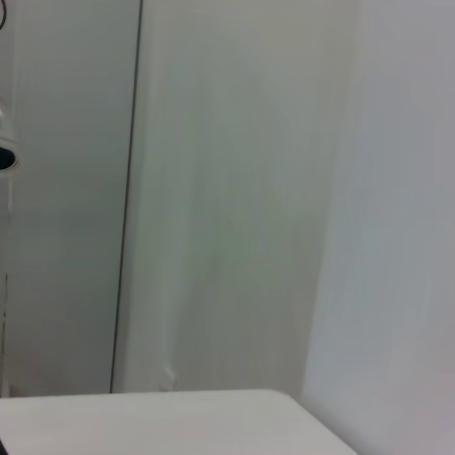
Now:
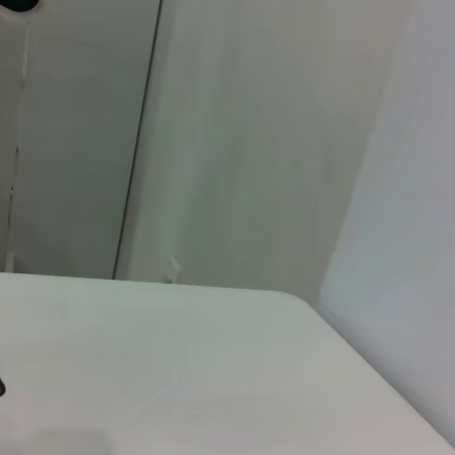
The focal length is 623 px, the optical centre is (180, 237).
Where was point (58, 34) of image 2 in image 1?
[40, 168]
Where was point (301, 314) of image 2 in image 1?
[286, 406]
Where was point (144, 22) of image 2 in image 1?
[119, 150]
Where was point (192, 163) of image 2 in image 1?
[175, 273]
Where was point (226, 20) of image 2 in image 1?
[191, 142]
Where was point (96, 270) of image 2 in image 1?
[92, 388]
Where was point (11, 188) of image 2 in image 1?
[4, 315]
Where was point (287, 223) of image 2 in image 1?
[267, 321]
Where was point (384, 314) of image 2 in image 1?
[359, 397]
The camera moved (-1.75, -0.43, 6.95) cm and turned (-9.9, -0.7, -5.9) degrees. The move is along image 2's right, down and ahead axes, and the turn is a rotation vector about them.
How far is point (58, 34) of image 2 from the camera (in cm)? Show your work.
Same point in image 1: (40, 168)
Lens distortion: small
Corrected for the turn = (40, 168) rotated by (9.9, 0.7, 5.9) degrees = (57, 42)
Parallax in y = 42 - 34 = 8 px, too small to triangulate
Depth by eye: about 159.7 cm
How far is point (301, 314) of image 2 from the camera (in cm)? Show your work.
Same point in image 1: (286, 406)
Lens distortion: small
Corrected for the turn = (286, 406) rotated by (9.9, 0.7, 5.9) degrees = (278, 305)
Parallax in x = 278 - 301 = -23 px
Pixels from centre = 278 - 180 = 98 px
Depth = (focal length * move right - pixels from centre * move ahead) / parallax = (623 * (-1.75) - 98 * 6.95) / (-23) = (-1090.25 - 681.1) / (-23) = -1771.35 / (-23) = 77.0 cm
